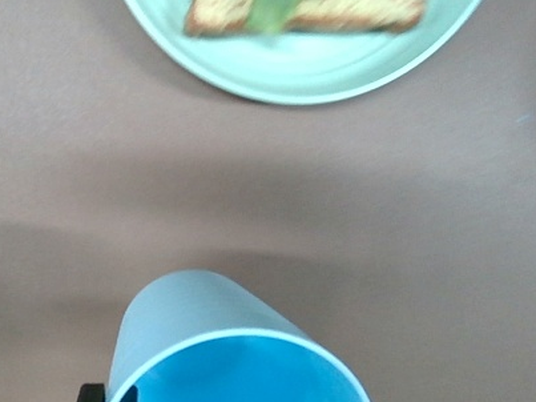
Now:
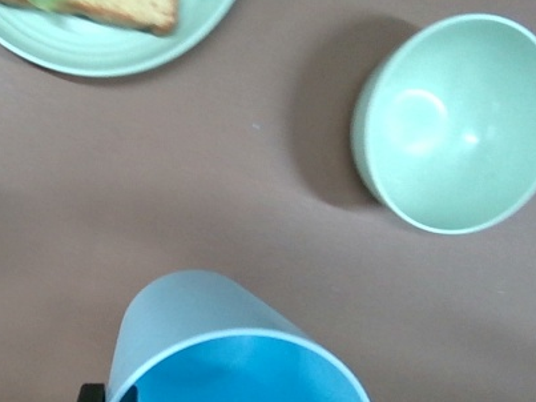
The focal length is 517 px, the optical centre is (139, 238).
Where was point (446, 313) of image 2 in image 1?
out of view
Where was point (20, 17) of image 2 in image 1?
[229, 49]
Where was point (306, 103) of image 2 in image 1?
out of view
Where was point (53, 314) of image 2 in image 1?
hidden
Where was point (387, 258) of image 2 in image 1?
out of view
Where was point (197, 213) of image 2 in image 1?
[458, 238]
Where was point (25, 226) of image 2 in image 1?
[256, 290]
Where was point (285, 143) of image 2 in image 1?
out of view
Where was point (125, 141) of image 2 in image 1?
[362, 169]
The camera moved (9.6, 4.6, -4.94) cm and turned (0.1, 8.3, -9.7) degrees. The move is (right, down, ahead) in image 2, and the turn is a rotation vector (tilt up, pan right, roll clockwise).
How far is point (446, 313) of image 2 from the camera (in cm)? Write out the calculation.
Match in image 1: out of view, so can't triangulate
Estimated depth ≈ 41.1 cm
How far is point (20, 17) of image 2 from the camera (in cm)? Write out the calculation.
Match in image 1: (229, 49)
Lens distortion: small
Corrected for the turn = (229, 49) rotated by (-0.1, -8.3, 9.7) degrees = (183, 65)
Shift in x = 183 - 20 = 163 px
Pixels from centre = 183 - 139 = 44 px
Depth = (focal length × move right - pixels from centre × move ahead) / shift = (517 × 9.6 - 44 × (-4.94)) / 163 = (4963.2 - (-217.36)) / 163 = 5180.56 / 163 = 31.8 cm
